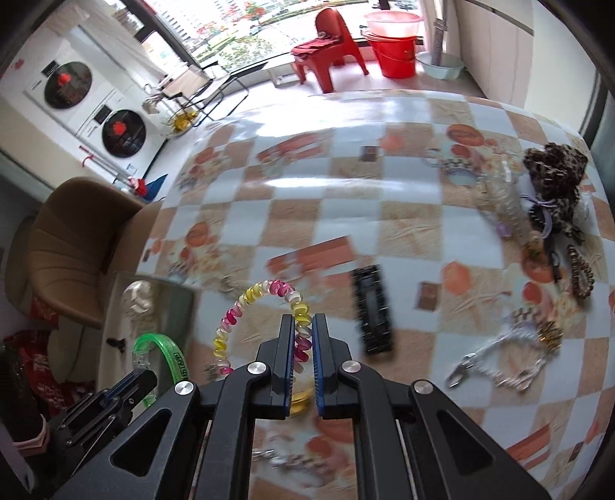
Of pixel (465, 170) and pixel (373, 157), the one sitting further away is pixel (373, 157).
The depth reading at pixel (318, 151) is 11.2 inches.
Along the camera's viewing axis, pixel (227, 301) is 10.2 inches out.
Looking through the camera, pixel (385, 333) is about 7.1 inches away.
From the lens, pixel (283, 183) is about 11.4 inches away.
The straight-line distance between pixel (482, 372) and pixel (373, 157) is 10.0 inches.
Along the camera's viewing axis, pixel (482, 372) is 5.6 inches out.
